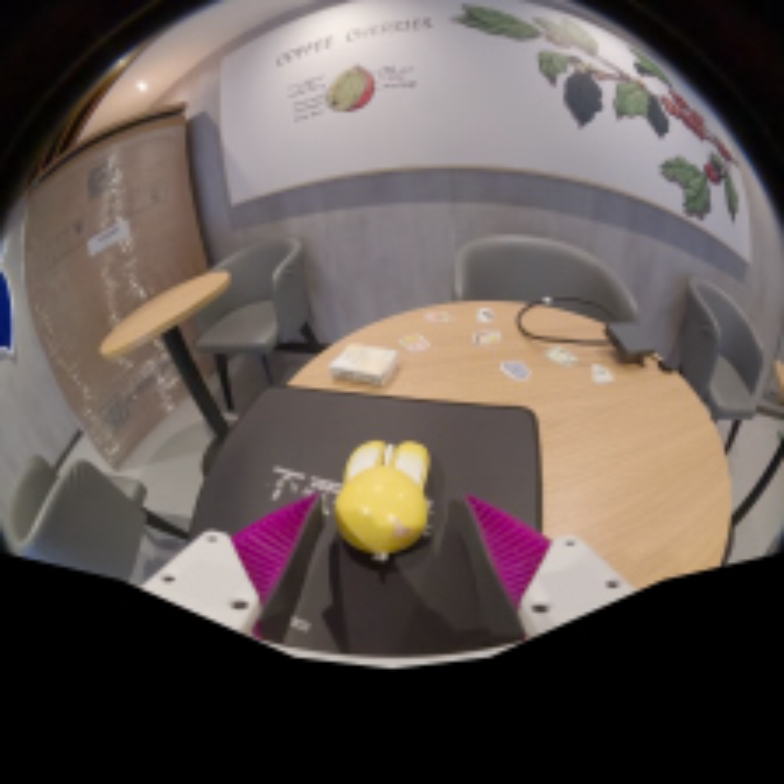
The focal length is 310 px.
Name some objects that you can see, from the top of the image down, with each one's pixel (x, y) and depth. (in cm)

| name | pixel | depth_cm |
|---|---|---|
| gray chair | [495, 267] | 97.9 |
| gray chair | [267, 306] | 153.1 |
| small sticker | [484, 337] | 38.8 |
| small sticker | [414, 341] | 39.6 |
| black power adapter | [631, 341] | 30.3 |
| small sticker | [558, 355] | 34.5 |
| small sticker | [516, 369] | 33.1 |
| small sticker | [600, 372] | 31.1 |
| yellow toy | [379, 505] | 17.2 |
| black mat | [442, 596] | 15.7 |

